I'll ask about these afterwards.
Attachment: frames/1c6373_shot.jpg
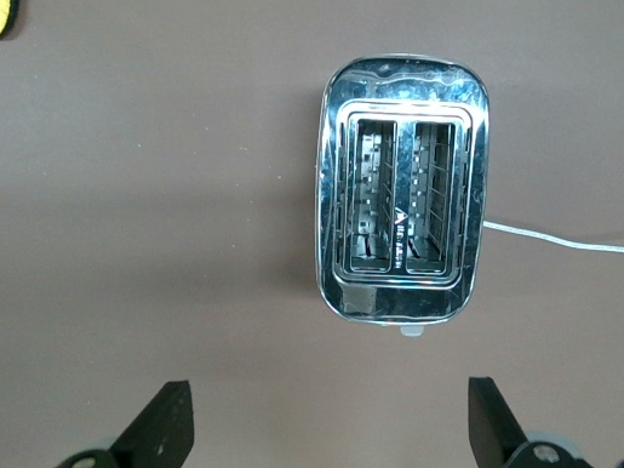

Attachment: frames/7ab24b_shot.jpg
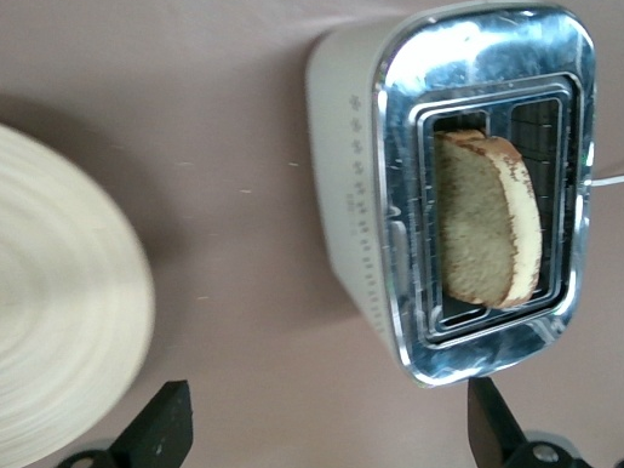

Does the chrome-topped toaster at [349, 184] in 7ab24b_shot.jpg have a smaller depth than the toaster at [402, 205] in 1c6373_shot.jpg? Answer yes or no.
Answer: yes
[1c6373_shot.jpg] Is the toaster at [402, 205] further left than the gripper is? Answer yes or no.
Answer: no
